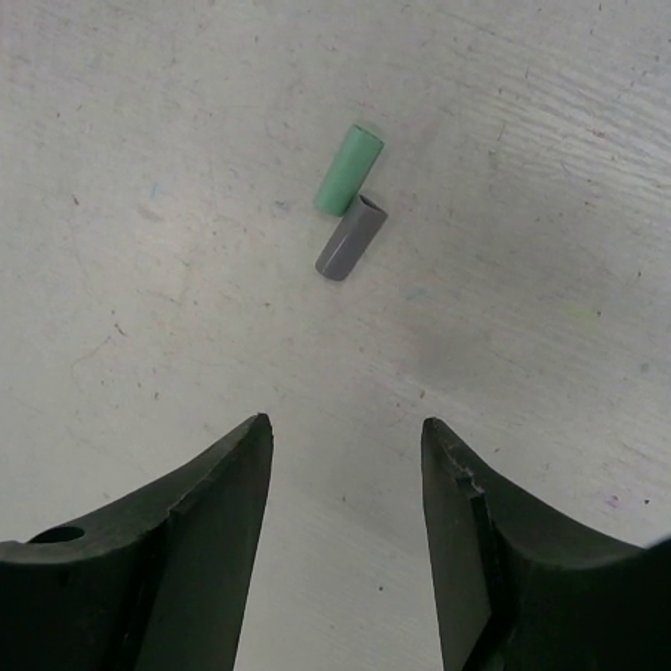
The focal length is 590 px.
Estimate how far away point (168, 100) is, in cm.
22.2
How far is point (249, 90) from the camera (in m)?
0.21
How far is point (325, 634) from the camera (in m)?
0.27
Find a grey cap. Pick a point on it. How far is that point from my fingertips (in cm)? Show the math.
Where the fingertips would meet: at (344, 430), depth: about 14.9 cm
Grey cap: at (363, 219), depth: about 20.3 cm
Ahead = object depth - fingertip depth = 20.3 - 14.9 = 5.4 cm
Right of the fingertips: about 0.4 cm
Down from the fingertips: about -6.7 cm
Straight-line distance = sqrt(ahead^2 + right^2 + down^2) = sqrt(5.4^2 + 0.4^2 + (-6.7)^2) = 8.6 cm
